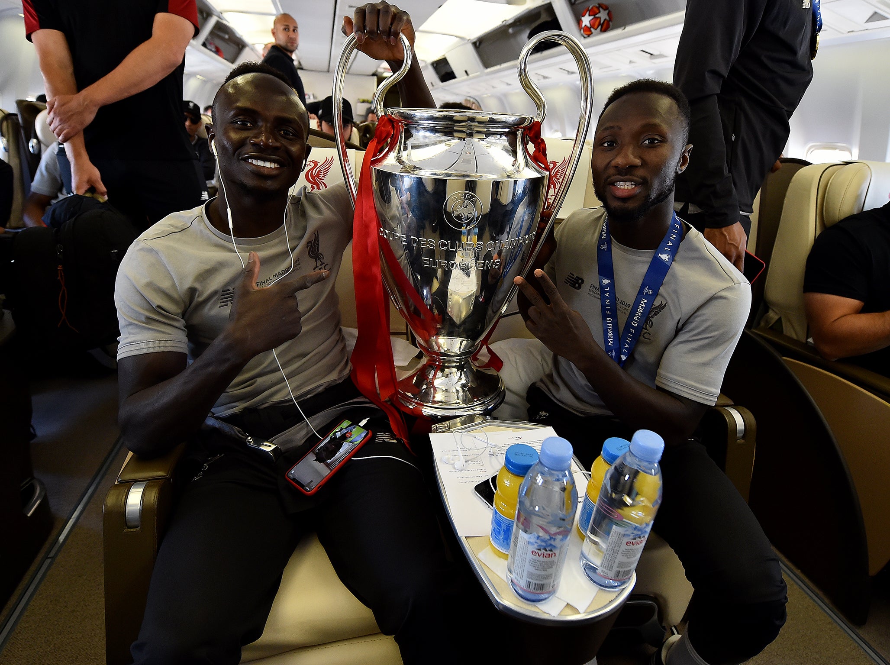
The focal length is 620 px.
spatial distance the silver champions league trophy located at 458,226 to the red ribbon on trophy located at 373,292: 24.6 cm.
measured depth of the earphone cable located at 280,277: 126.9 cm.
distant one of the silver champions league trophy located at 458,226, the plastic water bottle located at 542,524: The silver champions league trophy.
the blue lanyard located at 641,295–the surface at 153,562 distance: 97.7 cm.
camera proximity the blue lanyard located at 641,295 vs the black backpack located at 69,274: The blue lanyard.
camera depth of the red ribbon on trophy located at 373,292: 116.5 cm.
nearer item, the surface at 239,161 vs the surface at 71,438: The surface at 239,161.
